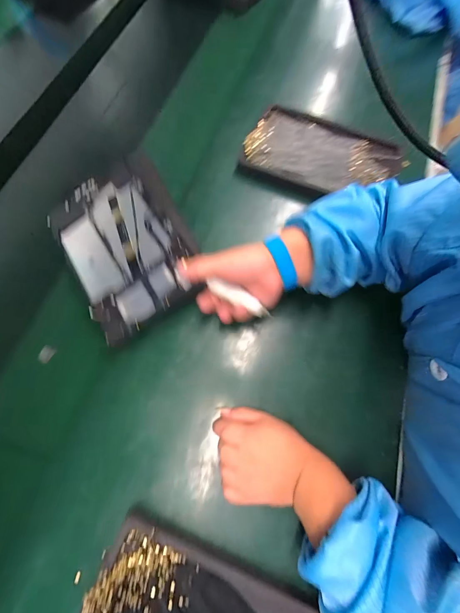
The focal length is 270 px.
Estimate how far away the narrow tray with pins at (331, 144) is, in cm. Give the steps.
Endpoints: (253, 128), (395, 176)
Real size ≈ 24.7 cm
Apparent size = √((395 − 253)² + (176 − 128)²) = 150 px
Distance = focal length × real size ÷ apparent size = 270 × 24.7 ÷ 150 = 44.5 cm
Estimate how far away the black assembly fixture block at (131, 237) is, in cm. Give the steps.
Endpoints: (86, 179), (160, 314)
Real size ≈ 21.0 cm
Apparent size = √((160 − 86)² + (314 − 179)²) = 154 px
Distance = focal length × real size ÷ apparent size = 270 × 21.0 ÷ 154 = 36.8 cm
